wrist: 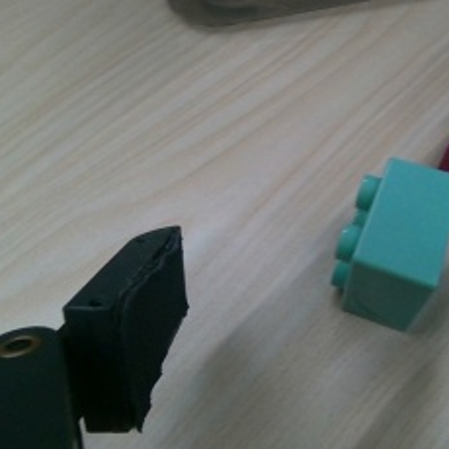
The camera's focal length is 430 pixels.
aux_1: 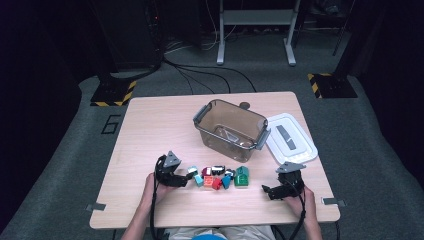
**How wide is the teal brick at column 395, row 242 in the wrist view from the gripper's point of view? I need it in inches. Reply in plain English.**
Approximately 0.9 inches.

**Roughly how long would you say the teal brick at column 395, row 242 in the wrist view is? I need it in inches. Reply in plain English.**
About 1.7 inches, I think.

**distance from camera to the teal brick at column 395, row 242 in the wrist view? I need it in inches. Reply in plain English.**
The teal brick at column 395, row 242 in the wrist view sits about 3.9 inches away.

